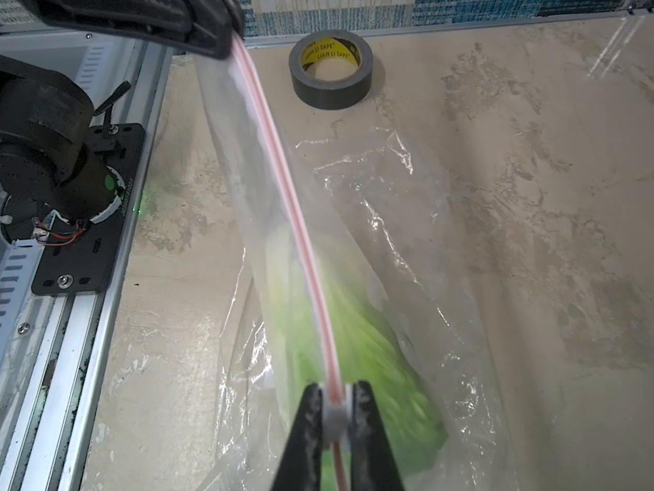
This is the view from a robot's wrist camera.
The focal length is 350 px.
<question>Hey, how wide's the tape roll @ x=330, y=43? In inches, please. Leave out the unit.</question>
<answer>4.0</answer>
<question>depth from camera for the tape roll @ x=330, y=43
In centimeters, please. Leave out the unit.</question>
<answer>47.1</answer>
